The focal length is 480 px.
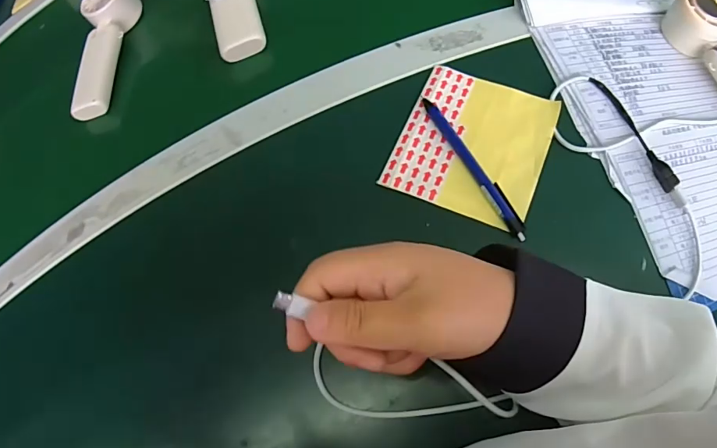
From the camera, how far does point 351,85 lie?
392mm

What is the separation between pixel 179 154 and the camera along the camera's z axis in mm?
392

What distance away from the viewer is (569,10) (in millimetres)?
388

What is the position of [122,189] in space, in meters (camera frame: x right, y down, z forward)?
(-0.208, -0.038, 0.388)

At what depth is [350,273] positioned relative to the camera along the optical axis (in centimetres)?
22.6

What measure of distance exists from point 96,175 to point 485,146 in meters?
0.38

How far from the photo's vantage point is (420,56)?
39.4cm

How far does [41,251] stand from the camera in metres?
0.38

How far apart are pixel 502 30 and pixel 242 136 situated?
0.24 m

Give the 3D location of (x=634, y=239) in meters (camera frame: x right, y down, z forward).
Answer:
(0.205, 0.005, 0.317)

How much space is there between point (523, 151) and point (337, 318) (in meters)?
0.21

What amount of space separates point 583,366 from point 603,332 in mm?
21

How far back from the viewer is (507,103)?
14.41 inches

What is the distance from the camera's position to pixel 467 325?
206mm

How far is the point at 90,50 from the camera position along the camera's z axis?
432 mm

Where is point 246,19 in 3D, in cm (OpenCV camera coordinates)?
(-10.7, -19.4, 41.3)
